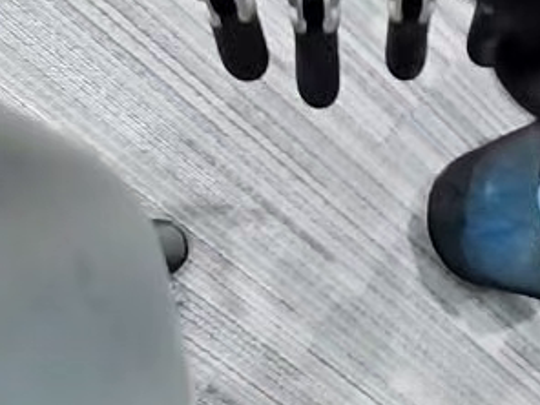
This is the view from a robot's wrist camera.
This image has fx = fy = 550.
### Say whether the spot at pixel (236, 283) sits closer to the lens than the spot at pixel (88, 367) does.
no

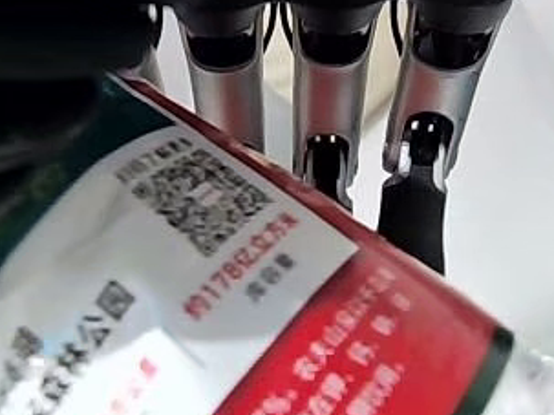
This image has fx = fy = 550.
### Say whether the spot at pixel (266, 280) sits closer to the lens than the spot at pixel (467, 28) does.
yes

